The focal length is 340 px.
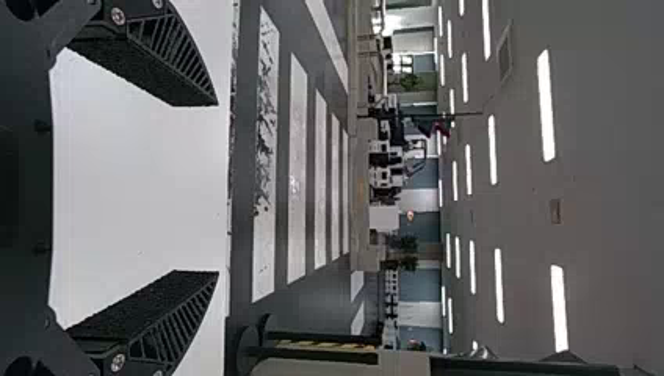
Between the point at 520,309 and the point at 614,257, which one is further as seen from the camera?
the point at 520,309

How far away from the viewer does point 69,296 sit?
33.7 cm

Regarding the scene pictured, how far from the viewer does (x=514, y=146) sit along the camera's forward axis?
16.467 feet

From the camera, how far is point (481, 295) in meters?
7.268

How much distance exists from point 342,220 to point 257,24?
12.131 feet

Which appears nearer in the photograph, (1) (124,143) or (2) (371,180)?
(1) (124,143)

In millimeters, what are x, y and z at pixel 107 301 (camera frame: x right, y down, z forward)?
(-258, 129, 379)

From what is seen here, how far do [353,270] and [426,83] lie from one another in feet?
26.437

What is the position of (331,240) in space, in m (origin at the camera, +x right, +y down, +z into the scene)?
(-0.088, 0.775, 4.886)

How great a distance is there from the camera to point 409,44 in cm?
1179.7

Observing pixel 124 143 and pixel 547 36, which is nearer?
pixel 124 143

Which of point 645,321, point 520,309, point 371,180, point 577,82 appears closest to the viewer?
point 645,321

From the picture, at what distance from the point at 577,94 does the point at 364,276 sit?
257.04 inches

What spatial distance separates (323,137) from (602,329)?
3518 mm

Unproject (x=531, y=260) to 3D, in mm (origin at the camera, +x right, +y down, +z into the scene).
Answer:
(2535, 971, 4410)

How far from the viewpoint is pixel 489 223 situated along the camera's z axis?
6533mm

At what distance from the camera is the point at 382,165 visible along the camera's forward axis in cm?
936.6

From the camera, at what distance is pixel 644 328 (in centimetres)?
234.8

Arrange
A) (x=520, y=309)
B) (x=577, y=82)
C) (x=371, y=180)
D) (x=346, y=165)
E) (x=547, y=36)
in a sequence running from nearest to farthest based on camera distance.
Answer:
(x=577, y=82) → (x=547, y=36) → (x=520, y=309) → (x=346, y=165) → (x=371, y=180)

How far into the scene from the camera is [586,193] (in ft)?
10.064

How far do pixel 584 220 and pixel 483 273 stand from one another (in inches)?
173.86

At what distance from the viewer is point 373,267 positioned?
6.554 metres

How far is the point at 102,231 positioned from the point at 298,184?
309.6cm
